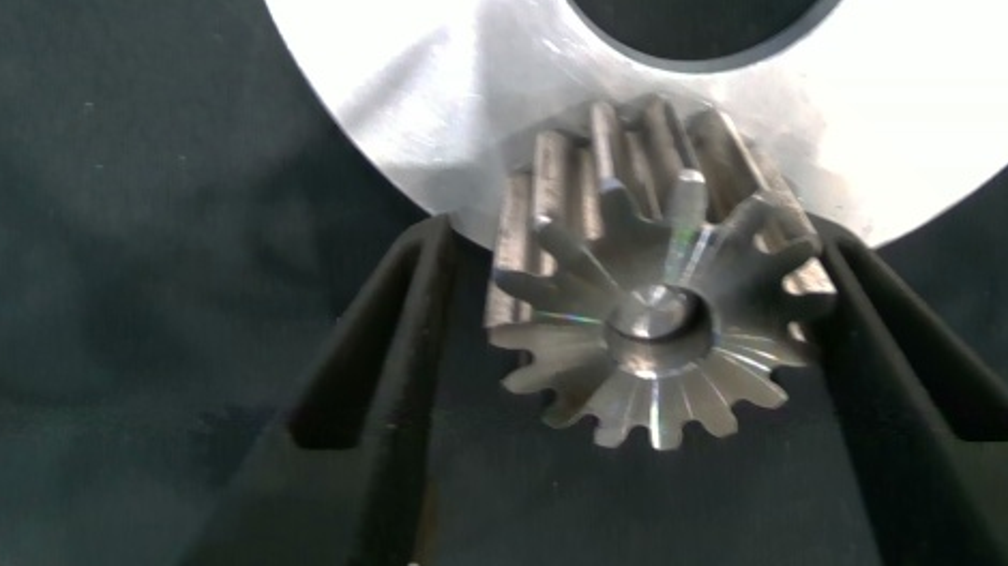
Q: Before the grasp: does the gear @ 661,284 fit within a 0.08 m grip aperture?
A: Yes.
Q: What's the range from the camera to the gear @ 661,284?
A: 100 mm.
